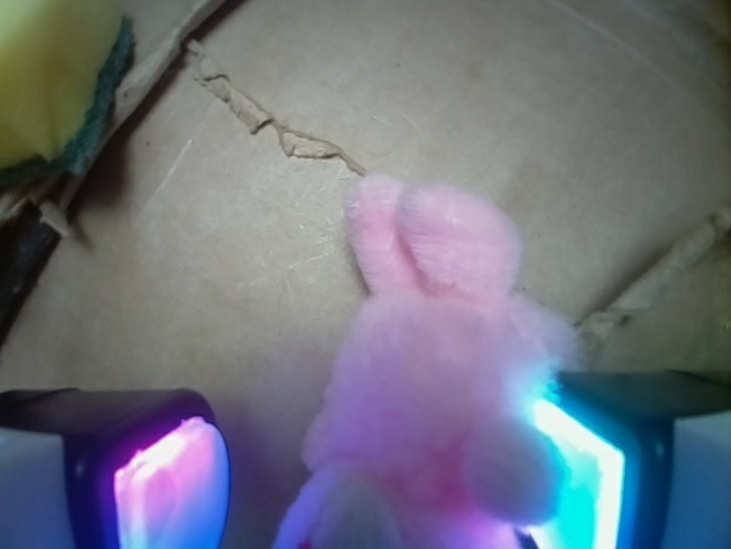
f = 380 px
camera range to the spot at x=92, y=371 (m):
0.081
estimated depth of the pink bunny near x=430, y=378 (m):
0.070
depth of the spot at x=255, y=334 (m):
0.081
